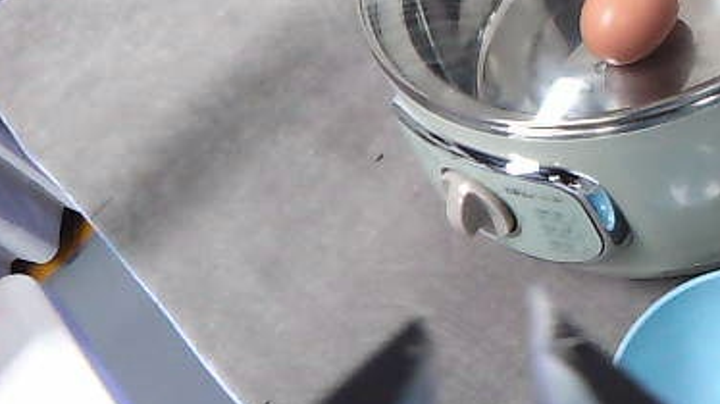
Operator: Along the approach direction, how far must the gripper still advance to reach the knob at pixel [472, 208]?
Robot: ~22.1 centimeters
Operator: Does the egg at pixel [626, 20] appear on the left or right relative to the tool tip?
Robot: right
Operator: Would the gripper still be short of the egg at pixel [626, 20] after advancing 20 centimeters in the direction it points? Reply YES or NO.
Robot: YES
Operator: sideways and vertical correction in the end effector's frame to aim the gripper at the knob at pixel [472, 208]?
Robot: left 0.7 centimeters / down 7.8 centimeters
